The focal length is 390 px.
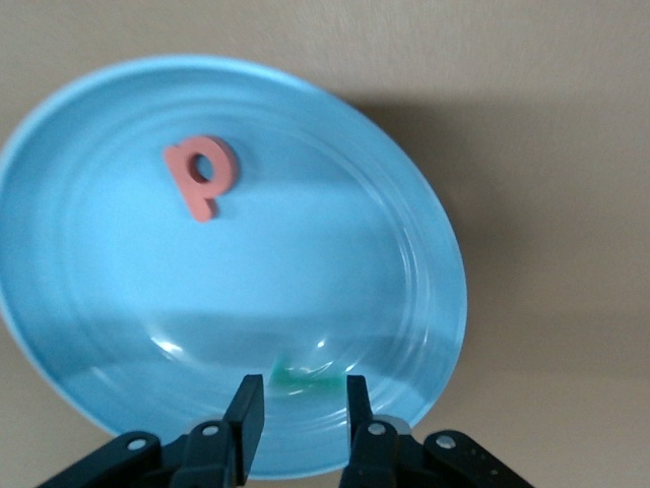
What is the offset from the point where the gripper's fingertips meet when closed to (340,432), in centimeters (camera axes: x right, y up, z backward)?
(1.7, -2.9, -3.0)

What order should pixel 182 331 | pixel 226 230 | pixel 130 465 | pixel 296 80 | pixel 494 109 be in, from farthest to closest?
pixel 182 331
pixel 226 230
pixel 494 109
pixel 296 80
pixel 130 465

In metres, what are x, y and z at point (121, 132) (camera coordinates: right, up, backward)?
(-0.079, 0.044, -0.149)

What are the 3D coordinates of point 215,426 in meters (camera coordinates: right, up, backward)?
(-0.034, -0.054, -0.118)

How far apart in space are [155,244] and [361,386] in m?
0.106

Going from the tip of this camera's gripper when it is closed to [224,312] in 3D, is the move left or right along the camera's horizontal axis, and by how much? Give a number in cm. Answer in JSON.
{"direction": "left", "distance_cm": 3.8}

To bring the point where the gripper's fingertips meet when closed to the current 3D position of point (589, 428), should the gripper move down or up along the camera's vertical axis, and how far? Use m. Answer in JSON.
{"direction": "down", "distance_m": 0.032}

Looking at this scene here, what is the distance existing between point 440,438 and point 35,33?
0.198 m

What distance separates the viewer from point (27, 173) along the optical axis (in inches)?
5.83

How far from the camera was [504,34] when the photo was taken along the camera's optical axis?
0.446 feet

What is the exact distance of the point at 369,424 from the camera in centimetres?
12.0

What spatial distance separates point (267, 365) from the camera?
7.66 inches

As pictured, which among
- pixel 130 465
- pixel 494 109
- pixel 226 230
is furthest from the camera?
pixel 226 230

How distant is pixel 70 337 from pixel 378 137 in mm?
167

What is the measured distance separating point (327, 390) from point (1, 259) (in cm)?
15.4

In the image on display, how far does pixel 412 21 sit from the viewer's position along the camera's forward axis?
0.448 feet

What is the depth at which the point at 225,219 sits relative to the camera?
16.6 centimetres

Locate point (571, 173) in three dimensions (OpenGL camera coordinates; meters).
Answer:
(0.096, 0.029, -0.153)

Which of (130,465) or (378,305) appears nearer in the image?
(130,465)

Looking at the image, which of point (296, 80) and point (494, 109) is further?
point (494, 109)

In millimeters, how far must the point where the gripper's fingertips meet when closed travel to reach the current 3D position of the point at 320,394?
35

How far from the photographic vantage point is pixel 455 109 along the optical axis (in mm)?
147

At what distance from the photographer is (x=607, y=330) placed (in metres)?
0.181

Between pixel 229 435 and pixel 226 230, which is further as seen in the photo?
pixel 226 230

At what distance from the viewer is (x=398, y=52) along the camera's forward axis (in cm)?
14.1

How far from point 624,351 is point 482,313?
71mm

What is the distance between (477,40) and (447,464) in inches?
5.34
